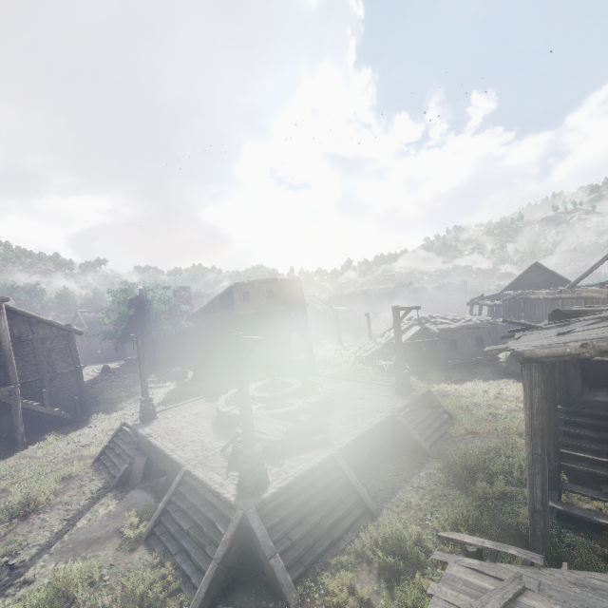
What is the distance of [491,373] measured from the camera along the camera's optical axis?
76.8 feet

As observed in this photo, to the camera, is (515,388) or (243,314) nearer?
(515,388)

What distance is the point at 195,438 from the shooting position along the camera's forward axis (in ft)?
44.8

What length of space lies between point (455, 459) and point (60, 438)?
23.0 m

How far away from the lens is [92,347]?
5025 cm

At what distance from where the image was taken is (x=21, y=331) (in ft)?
69.9

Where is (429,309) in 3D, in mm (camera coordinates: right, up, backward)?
(30511, -1267, -73688)

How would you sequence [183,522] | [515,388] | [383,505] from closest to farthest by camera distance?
[183,522] < [383,505] < [515,388]

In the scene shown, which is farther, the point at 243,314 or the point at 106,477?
the point at 243,314

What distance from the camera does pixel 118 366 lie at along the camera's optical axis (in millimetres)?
42781

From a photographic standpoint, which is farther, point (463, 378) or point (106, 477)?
point (463, 378)

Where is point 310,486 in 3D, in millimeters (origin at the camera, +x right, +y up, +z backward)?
(198, -5875, -9766)

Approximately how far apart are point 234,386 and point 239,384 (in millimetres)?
11354

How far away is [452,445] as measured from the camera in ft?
43.8

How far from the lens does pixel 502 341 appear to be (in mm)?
35125

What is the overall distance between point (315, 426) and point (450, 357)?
18.8m

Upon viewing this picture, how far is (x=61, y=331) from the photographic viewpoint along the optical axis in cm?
2367

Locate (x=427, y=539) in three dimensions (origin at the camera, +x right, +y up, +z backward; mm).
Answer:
(3522, -6731, -8703)

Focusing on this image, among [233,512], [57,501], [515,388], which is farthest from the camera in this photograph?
[515,388]

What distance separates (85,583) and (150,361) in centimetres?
3148

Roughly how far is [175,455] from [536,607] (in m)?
11.3

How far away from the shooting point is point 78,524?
10938 mm

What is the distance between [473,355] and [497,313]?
1418 cm
